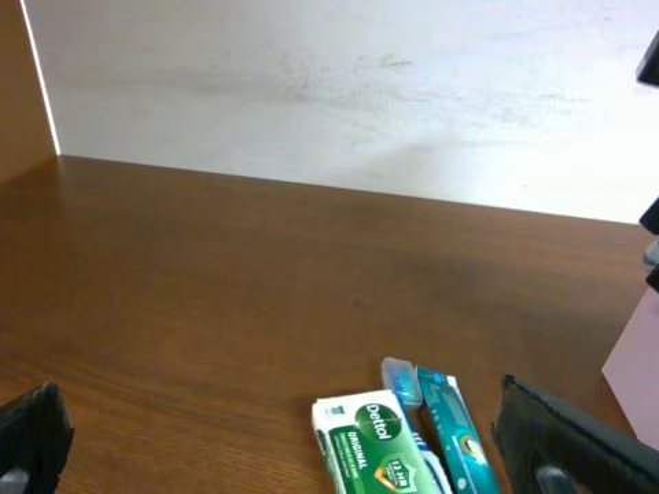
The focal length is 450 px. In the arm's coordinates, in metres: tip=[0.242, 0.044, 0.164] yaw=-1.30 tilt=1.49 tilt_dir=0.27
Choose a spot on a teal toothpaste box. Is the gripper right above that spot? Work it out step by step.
Teal toothpaste box: pixel (470, 471)
Spot straight below the gripper: below the image
Gap right in the image ≈ 0.107 m
Gap up in the image ≈ 0.085 m
Image right, in the arm's axes = (cos(yaw), sin(yaw)) = (cos(-1.30), sin(-1.30)) = (0.267, -0.964)
Image up, in the arm's axes = (-sin(yaw), cos(yaw)) = (0.964, 0.267)
Move = gap right × image right + gap up × image up = 0.107 × (0.267, -0.964) + 0.085 × (0.964, 0.267) = (0.111, -0.080) m
Target = tip + move = (0.242, 0.044) + (0.111, -0.080) = (0.353, -0.036) m
Length of the move = √(0.111² + (-0.080)²) = 0.137 m
Lined up (within 0.02 m)? 0.137 ≥ 0.02, so no
